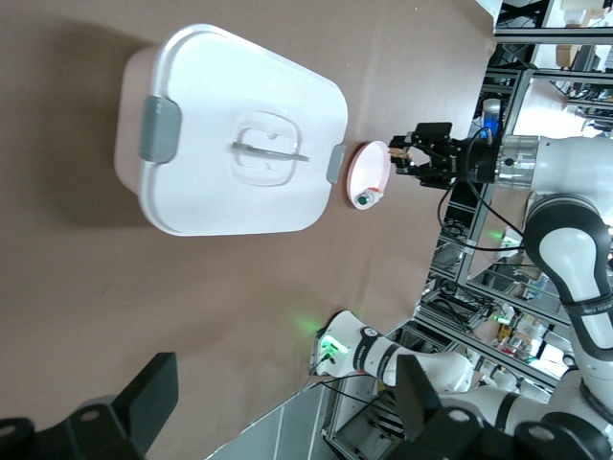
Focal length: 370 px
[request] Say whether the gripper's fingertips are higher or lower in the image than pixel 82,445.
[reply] Higher.
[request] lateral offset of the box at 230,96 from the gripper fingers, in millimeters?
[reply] 82 millimeters left.
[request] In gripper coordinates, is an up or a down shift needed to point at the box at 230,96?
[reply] Up.
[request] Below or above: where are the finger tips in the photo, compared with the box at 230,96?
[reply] Below.
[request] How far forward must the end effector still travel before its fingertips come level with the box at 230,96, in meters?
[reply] Approximately 0.282 meters.
